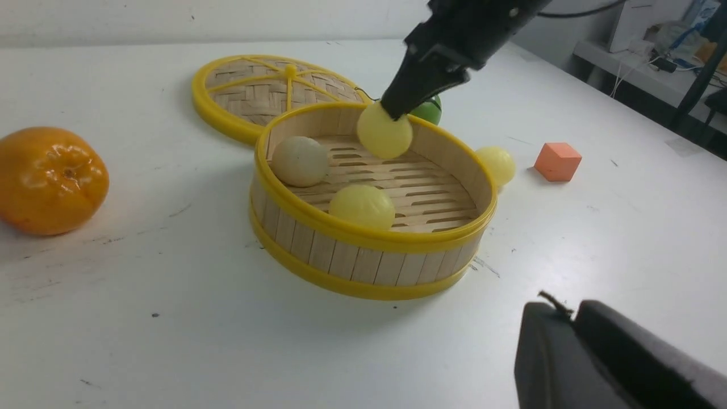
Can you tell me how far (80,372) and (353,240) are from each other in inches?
7.48

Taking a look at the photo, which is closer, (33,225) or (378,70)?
(33,225)

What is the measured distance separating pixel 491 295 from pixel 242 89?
351 millimetres

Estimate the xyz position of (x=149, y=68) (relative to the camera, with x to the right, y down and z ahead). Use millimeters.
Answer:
(-268, -176, 636)

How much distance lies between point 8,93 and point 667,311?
67.9 centimetres

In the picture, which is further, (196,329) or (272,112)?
(272,112)

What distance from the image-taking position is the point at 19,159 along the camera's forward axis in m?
0.344

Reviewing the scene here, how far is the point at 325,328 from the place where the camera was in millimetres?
374

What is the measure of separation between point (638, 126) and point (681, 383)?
0.873 meters

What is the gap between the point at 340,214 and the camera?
1.312ft

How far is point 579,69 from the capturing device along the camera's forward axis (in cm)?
133.6

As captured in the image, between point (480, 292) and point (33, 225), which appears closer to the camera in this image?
point (33, 225)

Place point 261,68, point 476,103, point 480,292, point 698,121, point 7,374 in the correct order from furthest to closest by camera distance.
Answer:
point 698,121 > point 476,103 > point 261,68 > point 480,292 > point 7,374

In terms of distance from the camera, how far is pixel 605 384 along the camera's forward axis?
0.087m

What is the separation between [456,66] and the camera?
39.2cm

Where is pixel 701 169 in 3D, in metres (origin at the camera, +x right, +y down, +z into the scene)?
(0.492, -0.061, 0.757)

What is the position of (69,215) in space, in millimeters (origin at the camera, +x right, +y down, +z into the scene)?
(-212, 3, 367)

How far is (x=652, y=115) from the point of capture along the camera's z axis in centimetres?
120.1

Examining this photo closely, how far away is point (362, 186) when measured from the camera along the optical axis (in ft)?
1.380

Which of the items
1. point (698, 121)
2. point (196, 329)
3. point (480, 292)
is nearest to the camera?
point (196, 329)

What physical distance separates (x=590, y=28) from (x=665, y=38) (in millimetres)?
287

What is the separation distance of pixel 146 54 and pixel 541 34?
0.885 m

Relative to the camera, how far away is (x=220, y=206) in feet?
1.502
